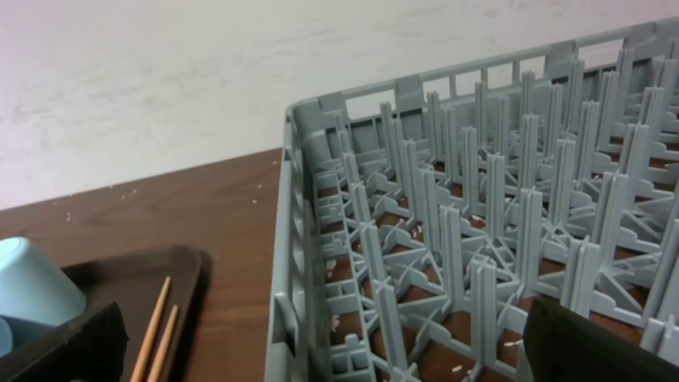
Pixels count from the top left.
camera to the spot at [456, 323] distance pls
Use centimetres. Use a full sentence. The estimated depth of the spot at [456, 323] from the camera is 27.3cm.
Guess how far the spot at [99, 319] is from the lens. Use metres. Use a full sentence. The range from the camera to the spot at [99, 319] is 0.077m.
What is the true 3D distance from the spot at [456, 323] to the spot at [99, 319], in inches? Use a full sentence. The estimated distance from the spot at [99, 319] to the spot at [456, 323] is 9.6in.
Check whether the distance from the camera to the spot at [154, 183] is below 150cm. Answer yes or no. Yes.
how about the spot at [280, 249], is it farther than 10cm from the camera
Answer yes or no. Yes.
